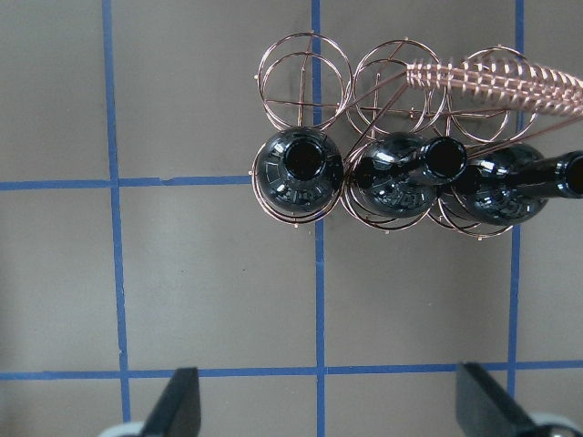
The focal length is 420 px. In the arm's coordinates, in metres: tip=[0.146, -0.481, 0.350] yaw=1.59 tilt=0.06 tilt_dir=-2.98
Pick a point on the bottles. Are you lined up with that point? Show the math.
Bottles: at (299, 174)
Where the gripper would land: (307, 256)
Offset right in the image: about -0.008 m
Offset up in the image: about 0.082 m
Image right, in the arm's axes = (cos(yaw), sin(yaw)) = (cos(1.59), sin(1.59)) = (-0.019, 1.000)
Image up, in the arm's axes = (-sin(yaw), cos(yaw)) = (-1.000, -0.019)
Move = offset right * image right + offset up * image up = -0.008 * (-0.019, 1.000) + 0.082 * (-1.000, -0.019) = (-0.082, -0.010) m
New position = tip + move = (0.146, -0.481) + (-0.082, -0.010) = (0.064, -0.491) m
Length of the move = sqrt((-0.082)^2 + (-0.010)^2) = 0.083 m
Lined up (within 0.02 m)? 0.083 >= 0.02, so no
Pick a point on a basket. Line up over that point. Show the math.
Basket: at (304, 73)
Where the gripper would land: (307, 256)
Offset right in the image: about 0.000 m
Offset up in the image: about 0.216 m
Image right, in the arm's axes = (cos(yaw), sin(yaw)) = (cos(1.59), sin(1.59)) = (-0.019, 1.000)
Image up, in the arm's axes = (-sin(yaw), cos(yaw)) = (-1.000, -0.019)
Move = offset right * image right + offset up * image up = 0.000 * (-0.019, 1.000) + 0.216 * (-1.000, -0.019) = (-0.216, -0.004) m
New position = tip + move = (0.146, -0.481) + (-0.216, -0.004) = (-0.070, -0.485) m
Length of the move = sqrt((-0.216)^2 + (-0.004)^2) = 0.216 m
Lined up already (within 0.02 m)? 0.216 >= 0.02, so no
